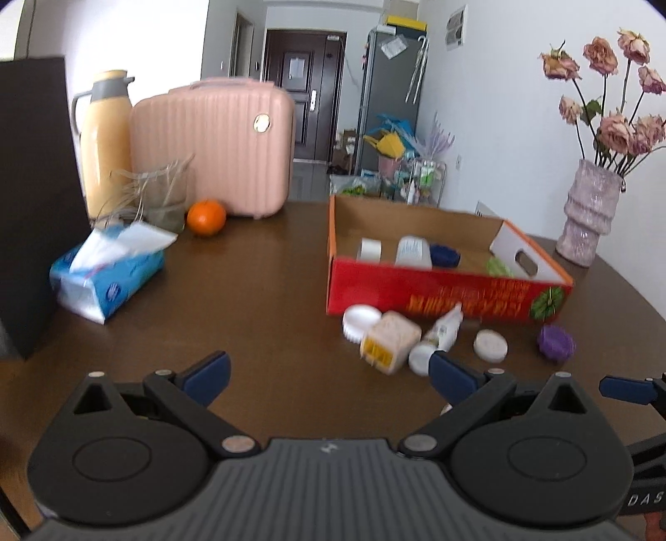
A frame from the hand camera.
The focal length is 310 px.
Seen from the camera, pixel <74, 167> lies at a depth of 31 centimetres.
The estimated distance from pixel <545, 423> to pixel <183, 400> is 9 centimetres.
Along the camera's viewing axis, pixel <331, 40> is 359 centimetres out.
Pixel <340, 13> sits 332 centimetres from the camera.
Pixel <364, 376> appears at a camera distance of 27 centimetres.
